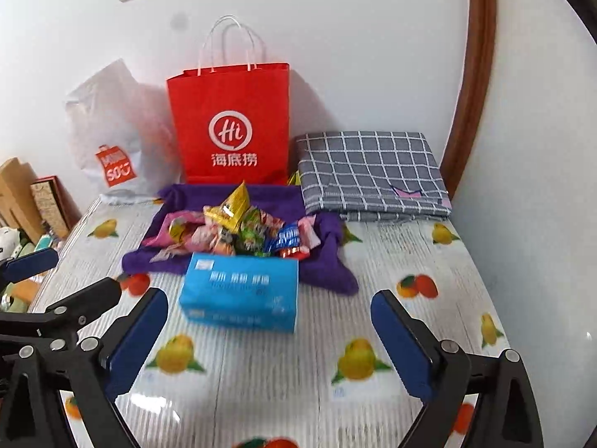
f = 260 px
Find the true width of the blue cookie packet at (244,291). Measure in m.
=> 0.098 m.
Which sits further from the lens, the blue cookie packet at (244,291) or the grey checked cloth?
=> The grey checked cloth.
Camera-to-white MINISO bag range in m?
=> 0.443 m.
